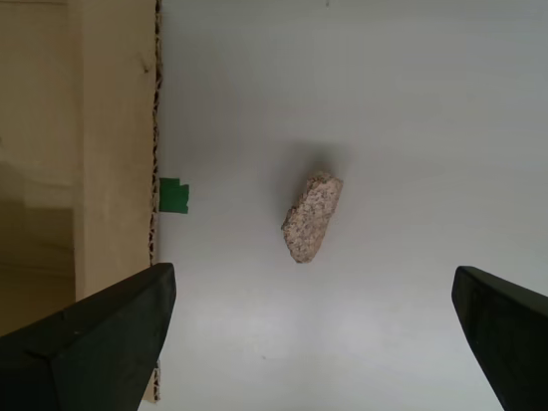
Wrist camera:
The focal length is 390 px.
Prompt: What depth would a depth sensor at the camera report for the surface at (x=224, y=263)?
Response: roughly 295 mm

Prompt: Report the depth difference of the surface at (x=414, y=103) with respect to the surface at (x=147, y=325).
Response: roughly 172 mm

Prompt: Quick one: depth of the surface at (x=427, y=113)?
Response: roughly 261 mm

